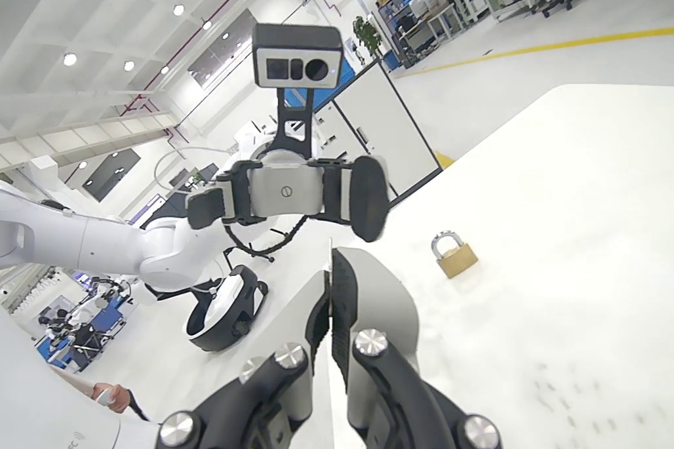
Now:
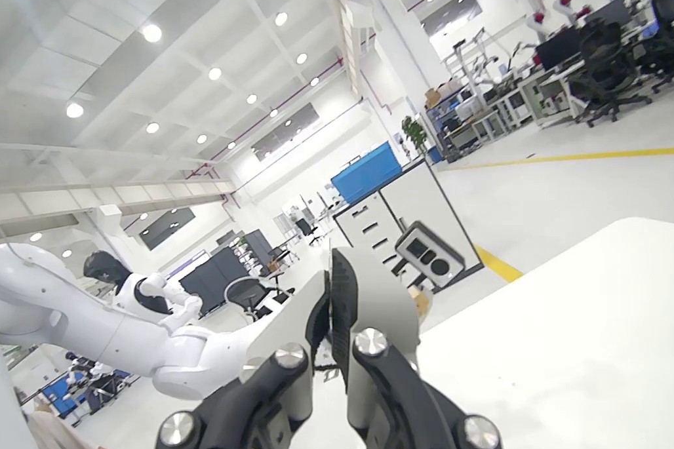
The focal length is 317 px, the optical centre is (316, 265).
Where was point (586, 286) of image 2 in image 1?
[519, 146]
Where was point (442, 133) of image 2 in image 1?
[397, 34]
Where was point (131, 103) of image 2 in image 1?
[41, 32]
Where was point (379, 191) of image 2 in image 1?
[333, 101]
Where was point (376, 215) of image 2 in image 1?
[333, 128]
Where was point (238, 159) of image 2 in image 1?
[175, 86]
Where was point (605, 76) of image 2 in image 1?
out of view
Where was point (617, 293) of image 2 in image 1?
[544, 146]
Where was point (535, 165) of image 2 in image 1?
[489, 61]
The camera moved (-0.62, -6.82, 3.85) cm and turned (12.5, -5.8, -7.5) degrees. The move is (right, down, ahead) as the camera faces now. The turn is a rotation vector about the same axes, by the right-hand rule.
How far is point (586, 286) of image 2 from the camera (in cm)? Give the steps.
Same point in image 1: (519, 146)
Lens distortion: too large to triangulate
Depth by eye ≈ 46.0 cm
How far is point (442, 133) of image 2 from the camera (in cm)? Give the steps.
Same point in image 1: (397, 34)
Lens distortion: small
Corrected for the turn = (397, 34) rotated by (-12.5, 5.8, 7.5) degrees = (443, 134)
Disparity in x = 443 - 442 = 1 px, too small to triangulate
Depth by eye ≈ 561.8 cm
